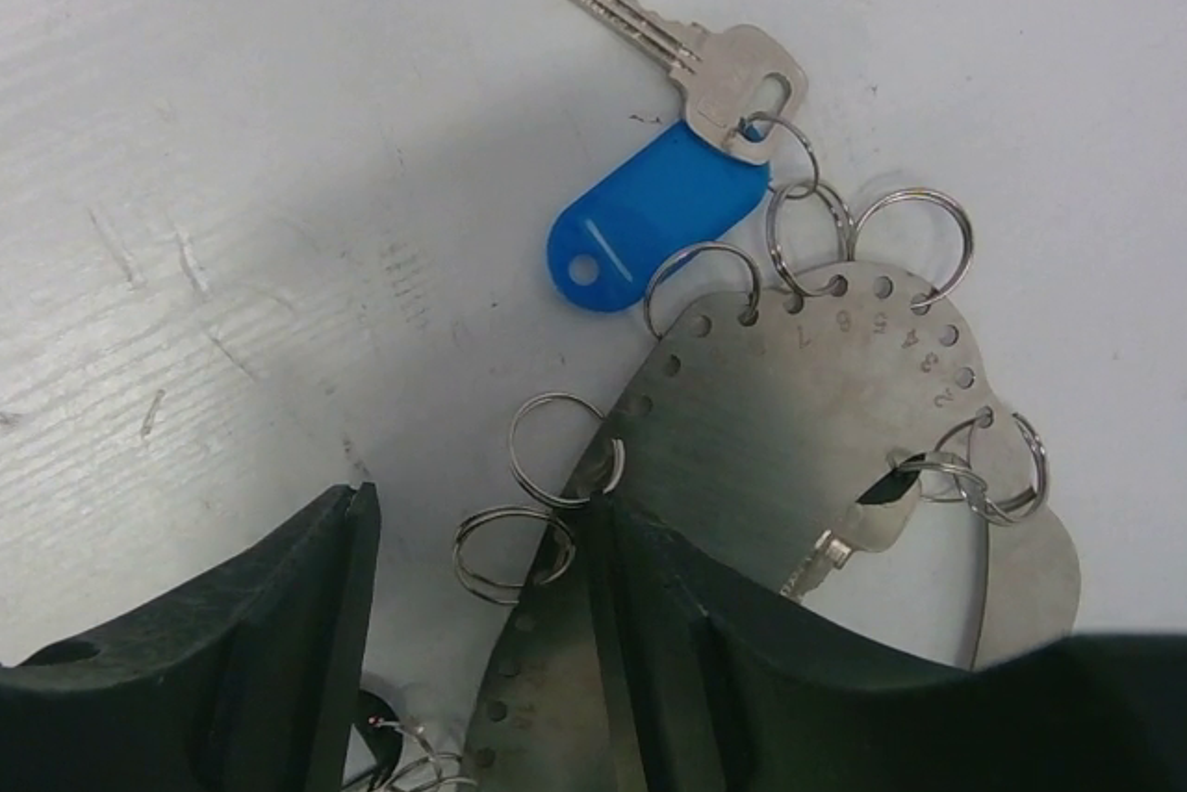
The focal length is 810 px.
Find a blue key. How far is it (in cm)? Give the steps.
Pixel: (677, 195)
Edges: (558, 288), (728, 155)
Apparent span = sqrt((728 - 558)^2 + (288 - 155)^2) = 216 px
True span: about 4.2 cm
Distance = focal length * true span / apparent span = 810 * 4.2 / 216 = 15.8 cm
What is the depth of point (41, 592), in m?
0.15
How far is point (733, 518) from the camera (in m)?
0.16
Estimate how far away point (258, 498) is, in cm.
15.0
